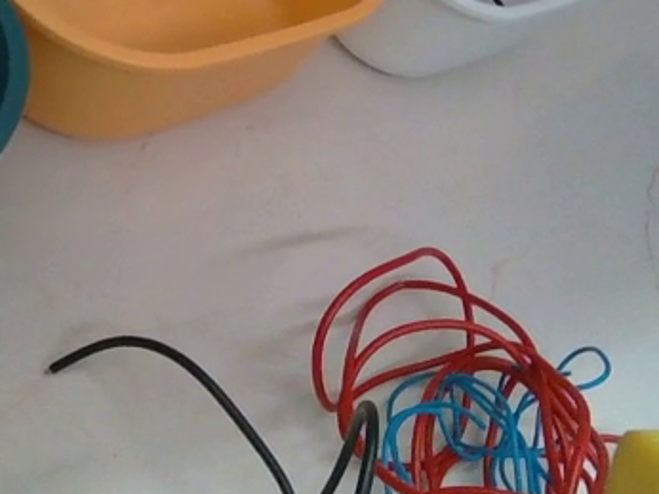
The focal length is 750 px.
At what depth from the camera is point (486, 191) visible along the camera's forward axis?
36.6cm

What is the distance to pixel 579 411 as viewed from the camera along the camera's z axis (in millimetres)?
272

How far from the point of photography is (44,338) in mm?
226

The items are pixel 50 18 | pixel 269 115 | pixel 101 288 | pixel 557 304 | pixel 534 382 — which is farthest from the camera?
pixel 557 304

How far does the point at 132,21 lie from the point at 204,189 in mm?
79

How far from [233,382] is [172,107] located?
0.318 ft

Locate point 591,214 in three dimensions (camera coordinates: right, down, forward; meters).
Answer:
(0.130, -0.017, 0.400)

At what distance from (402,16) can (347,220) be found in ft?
0.297

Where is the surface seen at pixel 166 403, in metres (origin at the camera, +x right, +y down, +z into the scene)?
(-0.052, 0.050, 0.239)

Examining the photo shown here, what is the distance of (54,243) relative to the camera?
0.789ft

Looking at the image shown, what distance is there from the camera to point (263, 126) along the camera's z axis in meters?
0.311

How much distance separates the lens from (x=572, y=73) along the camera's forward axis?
45.2 cm

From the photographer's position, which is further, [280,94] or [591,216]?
[591,216]

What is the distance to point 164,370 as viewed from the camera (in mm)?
243

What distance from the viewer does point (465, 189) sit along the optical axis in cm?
35.8

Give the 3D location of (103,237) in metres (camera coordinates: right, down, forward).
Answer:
(-0.078, -0.003, 0.251)

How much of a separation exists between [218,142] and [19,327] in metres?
0.110

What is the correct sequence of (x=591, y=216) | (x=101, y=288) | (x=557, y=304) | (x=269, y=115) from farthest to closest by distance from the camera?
1. (x=591, y=216)
2. (x=557, y=304)
3. (x=269, y=115)
4. (x=101, y=288)

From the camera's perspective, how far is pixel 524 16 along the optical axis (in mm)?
328

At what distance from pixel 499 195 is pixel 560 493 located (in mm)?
150

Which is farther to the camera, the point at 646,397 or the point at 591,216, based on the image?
the point at 591,216

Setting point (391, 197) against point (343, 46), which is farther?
point (343, 46)

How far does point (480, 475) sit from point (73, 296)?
0.162m
